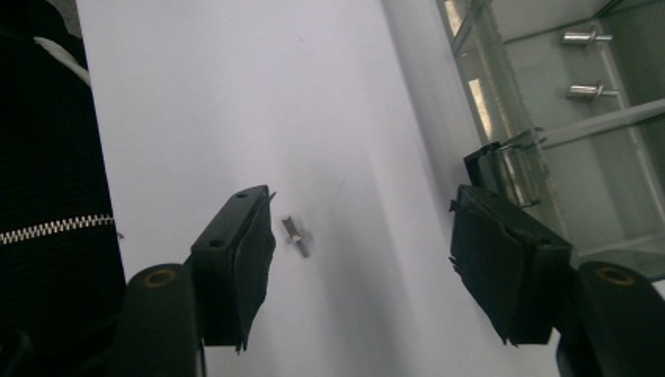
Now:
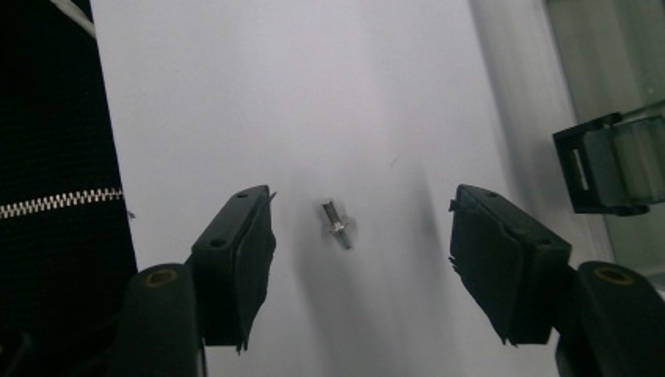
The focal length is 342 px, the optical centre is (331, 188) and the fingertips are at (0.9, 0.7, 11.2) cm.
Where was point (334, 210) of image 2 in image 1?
[292, 224]
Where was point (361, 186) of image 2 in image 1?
[315, 204]
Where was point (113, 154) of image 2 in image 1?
[104, 183]
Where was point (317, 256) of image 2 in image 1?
[281, 264]
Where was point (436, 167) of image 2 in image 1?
[378, 186]
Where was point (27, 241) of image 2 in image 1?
[24, 264]
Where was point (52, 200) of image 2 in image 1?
[47, 226]
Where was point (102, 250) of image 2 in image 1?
[93, 270]
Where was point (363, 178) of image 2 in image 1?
[316, 197]
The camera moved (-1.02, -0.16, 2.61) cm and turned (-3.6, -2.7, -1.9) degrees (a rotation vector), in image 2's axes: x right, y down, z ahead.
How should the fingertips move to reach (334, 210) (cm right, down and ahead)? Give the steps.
Match in image 1: (292, 224)
Lens distortion: small
Corrected for the turn = (292, 224) rotated by (3.6, 2.7, 1.9) degrees = (308, 201)
Shift in x = 308 − 334 = -26 px
Pixels from centre = 308 − 331 = -23 px
Depth = (focal length × move right − pixels from centre × move ahead) ÷ shift = (342 × (-1.02) − (-23) × 2.61) ÷ (-26) = (-348.84 − (-60.03)) ÷ (-26) = -288.81 ÷ (-26) = 11.1 cm
Right of the camera = (x − centre x) × depth ÷ focal length = (334 − 331) × 11.1 ÷ 342 = 0.1 cm
Down from the camera = (y − centre y) × depth ÷ focal length = (210 − 188) × 11.1 ÷ 342 = 0.7 cm
Offset = (right, down, depth) − fingertips = (0.1, 0.7, 11.1) − (0.9, 0.7, 11.2) = (-0.8, 0.0, -0.1) cm
If I closed now, would that point be between the fingertips? yes
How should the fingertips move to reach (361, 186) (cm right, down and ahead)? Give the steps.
Match in image 1: (315, 204)
Lens distortion: small
Corrected for the turn = (315, 204) rotated by (3.6, 2.7, 1.9) degrees = (331, 182)
Shift in x = 331 − 361 = -30 px
Pixels from centre = 331 − 331 = 0 px
Depth = (focal length × move right − pixels from centre × move ahead) ÷ shift = (342 × (-1.02) − 0 × 2.61) ÷ (-30) = (-348.84 − 0) ÷ (-30) = -348.84 ÷ (-30) = 11.6 cm
Right of the camera = (x − centre x) × depth ÷ focal length = (361 − 331) × 11.6 ÷ 342 = 1.0 cm
Down from the camera = (y − centre y) × depth ÷ focal length = (186 − 188) × 11.6 ÷ 342 = -0.1 cm
Offset = (right, down, depth) − fingertips = (1.0, -0.1, 11.6) − (0.9, 0.7, 11.2) = (0.1, -0.8, 0.4) cm
If I closed now, would that point be between the fingertips? maybe
